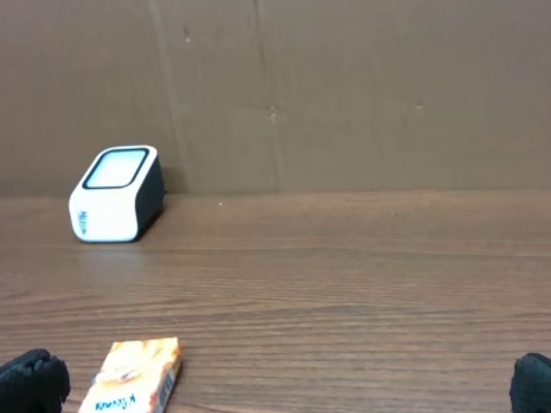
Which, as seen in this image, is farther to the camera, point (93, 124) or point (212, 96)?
point (93, 124)

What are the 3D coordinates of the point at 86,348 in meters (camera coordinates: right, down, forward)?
(-0.163, 0.123, 0.397)

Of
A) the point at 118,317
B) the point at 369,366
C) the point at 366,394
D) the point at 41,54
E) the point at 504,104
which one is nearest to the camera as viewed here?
the point at 366,394

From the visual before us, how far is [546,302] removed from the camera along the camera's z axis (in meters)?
0.371

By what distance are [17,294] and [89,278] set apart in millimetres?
76

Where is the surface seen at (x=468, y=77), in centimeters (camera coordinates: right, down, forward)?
(23.4, -15.7, 53.6)

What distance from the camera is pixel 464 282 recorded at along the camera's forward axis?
411mm

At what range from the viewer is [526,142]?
0.551 metres

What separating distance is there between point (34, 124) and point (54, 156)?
57 millimetres

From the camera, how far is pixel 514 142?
1.820 feet

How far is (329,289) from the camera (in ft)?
1.410

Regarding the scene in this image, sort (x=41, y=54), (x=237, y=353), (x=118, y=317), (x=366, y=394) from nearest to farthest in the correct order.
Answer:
(x=366, y=394)
(x=237, y=353)
(x=118, y=317)
(x=41, y=54)

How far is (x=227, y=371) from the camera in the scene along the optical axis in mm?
351

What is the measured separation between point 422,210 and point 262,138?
0.238 m

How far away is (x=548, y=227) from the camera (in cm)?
47.8

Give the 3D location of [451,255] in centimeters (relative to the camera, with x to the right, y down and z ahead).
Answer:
(18.1, 5.0, 45.5)

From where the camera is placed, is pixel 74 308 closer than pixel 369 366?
No

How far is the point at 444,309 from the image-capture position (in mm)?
381

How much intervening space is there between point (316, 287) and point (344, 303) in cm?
3.7

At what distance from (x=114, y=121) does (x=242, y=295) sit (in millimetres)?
383

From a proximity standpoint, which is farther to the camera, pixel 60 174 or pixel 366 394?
pixel 60 174

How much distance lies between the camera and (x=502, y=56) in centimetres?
51.7

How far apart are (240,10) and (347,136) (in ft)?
0.690
